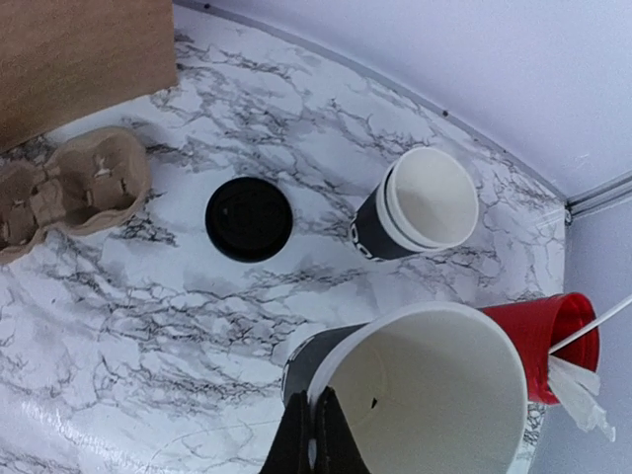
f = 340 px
(1) Camera-to-spot at pixel (256, 63) range? Answer in a sentence.
Solution: The distance from the camera to the spot at pixel (256, 63) is 40.5 centimeters.
(2) I need to know: is the spot at pixel (297, 458) over 10 centimeters from the camera? (Y/N)
Solution: N
(3) From where this photo was taken, how far away is the spot at pixel (281, 325)? Answer in a sentence.
Solution: The camera sees the spot at pixel (281, 325) at a depth of 32.6 centimeters.
(4) Identify the one closer to the camera: the spot at pixel (463, 132) or the spot at pixel (388, 238). Answer in a sentence.
Solution: Of the spot at pixel (463, 132) and the spot at pixel (388, 238), the shallower in depth is the spot at pixel (388, 238).
(5) Which is closer to where the photo was taken from, the spot at pixel (62, 156) or the spot at pixel (431, 37)? Answer in a sentence.
Solution: Looking at the spot at pixel (62, 156) and the spot at pixel (431, 37), what sits nearer the lens is the spot at pixel (62, 156).
